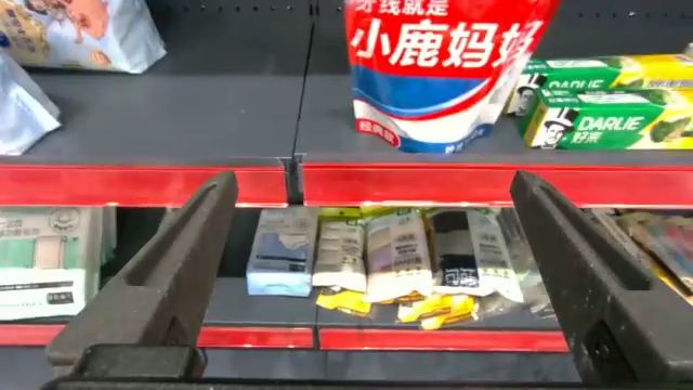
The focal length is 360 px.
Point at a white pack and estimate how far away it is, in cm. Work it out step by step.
Location: (397, 258)
Edge pixels: (366, 255), (429, 255)
Size in pixels = 429 - 366 = 63 px
Real size ≈ 12.0 cm
Depth = focal length × real size / size in pixels = 360 × 12.0 / 63 = 68.6 cm
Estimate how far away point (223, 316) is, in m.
0.646
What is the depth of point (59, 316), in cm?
63.6
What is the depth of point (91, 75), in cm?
40.9
